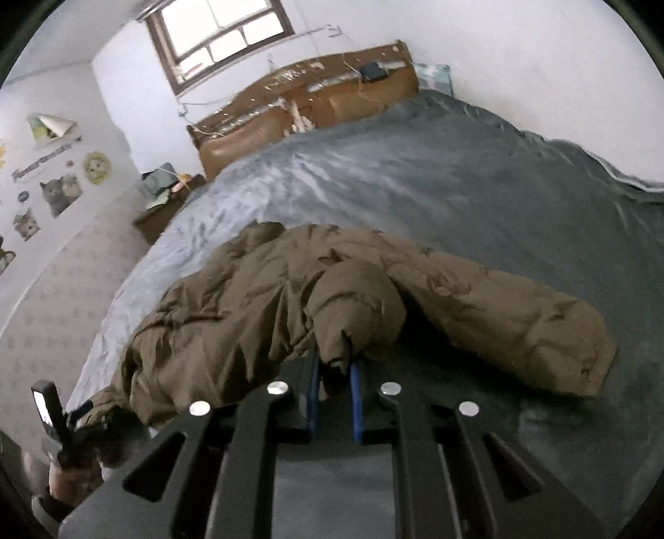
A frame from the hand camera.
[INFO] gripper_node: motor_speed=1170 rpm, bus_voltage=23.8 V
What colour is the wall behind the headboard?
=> The wall behind the headboard is white.
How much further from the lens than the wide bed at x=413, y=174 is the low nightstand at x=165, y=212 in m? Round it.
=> Around 1.0 m
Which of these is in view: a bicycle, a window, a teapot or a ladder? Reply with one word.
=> Window
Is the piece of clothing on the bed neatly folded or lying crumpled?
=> Lying crumpled
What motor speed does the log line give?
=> 1170 rpm
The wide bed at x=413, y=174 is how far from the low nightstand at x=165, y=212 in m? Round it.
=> Around 1.9 m
